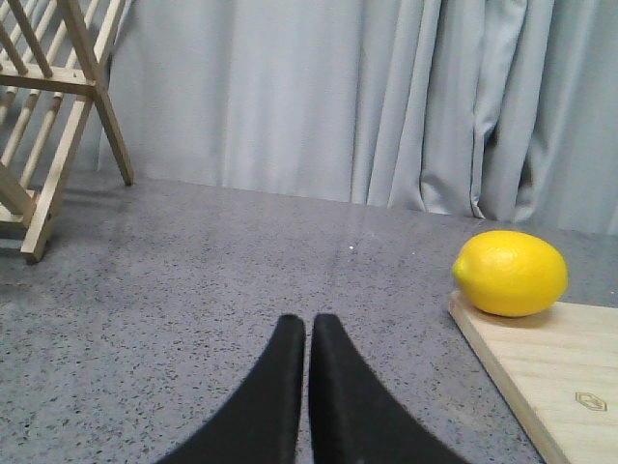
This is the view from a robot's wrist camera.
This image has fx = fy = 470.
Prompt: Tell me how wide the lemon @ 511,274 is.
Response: About 3 inches across.

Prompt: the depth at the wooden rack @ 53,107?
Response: Depth: 19 inches.

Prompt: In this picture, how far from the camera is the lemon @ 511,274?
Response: 13 inches or so.

